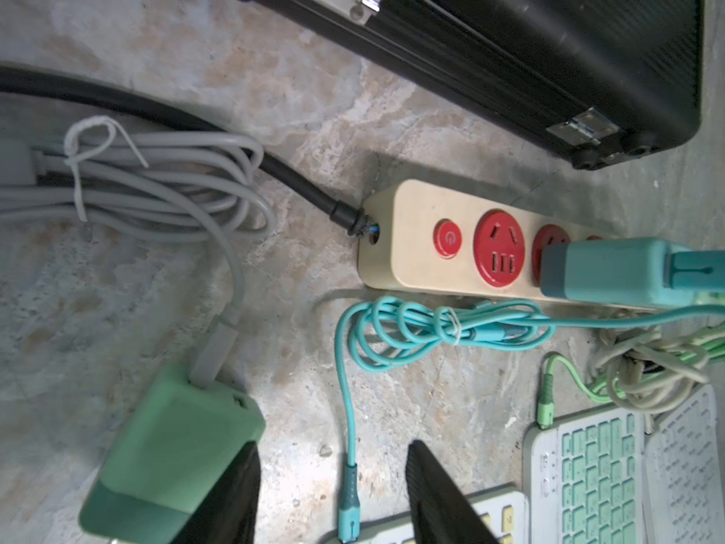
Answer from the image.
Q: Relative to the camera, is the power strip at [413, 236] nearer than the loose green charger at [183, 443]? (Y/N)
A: N
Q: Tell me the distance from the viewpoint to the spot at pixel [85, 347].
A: 9.9 centimetres
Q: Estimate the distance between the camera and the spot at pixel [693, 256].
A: 13.3 centimetres
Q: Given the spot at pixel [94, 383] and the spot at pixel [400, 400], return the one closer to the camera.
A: the spot at pixel [94, 383]
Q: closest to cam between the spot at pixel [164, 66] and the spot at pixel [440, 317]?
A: the spot at pixel [164, 66]
